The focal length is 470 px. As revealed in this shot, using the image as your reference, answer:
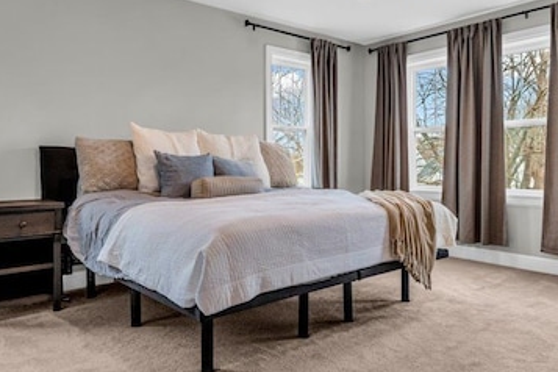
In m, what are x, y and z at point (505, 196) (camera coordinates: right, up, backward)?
(2.27, -0.10, -4.53)

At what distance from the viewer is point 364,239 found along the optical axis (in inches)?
110

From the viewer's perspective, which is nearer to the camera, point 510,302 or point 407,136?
point 510,302

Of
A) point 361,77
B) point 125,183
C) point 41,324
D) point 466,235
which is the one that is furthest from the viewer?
point 361,77

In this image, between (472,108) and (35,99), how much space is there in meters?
3.96

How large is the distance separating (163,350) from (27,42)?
2.60m

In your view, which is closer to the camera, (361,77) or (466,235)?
(466,235)

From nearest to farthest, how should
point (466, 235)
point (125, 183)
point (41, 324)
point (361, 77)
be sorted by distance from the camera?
point (41, 324), point (125, 183), point (466, 235), point (361, 77)

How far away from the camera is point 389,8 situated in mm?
4573

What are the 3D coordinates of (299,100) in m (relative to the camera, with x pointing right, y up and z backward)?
(0.26, 1.02, -5.58)

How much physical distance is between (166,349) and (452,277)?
2.57 meters

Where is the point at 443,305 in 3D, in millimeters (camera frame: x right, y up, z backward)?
(1166, -839, -3269)

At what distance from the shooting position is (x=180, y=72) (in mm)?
4520

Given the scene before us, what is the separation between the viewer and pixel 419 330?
279cm

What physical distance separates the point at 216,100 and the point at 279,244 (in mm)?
2681

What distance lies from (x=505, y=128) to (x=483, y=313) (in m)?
2.30

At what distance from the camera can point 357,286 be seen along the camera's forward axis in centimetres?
377

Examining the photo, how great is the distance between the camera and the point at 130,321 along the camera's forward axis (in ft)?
10.1

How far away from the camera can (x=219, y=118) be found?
4.79m

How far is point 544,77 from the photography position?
4.40m

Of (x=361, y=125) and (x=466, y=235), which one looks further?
(x=361, y=125)

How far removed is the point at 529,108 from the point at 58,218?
4.26 m

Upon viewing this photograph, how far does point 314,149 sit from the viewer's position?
18.2ft
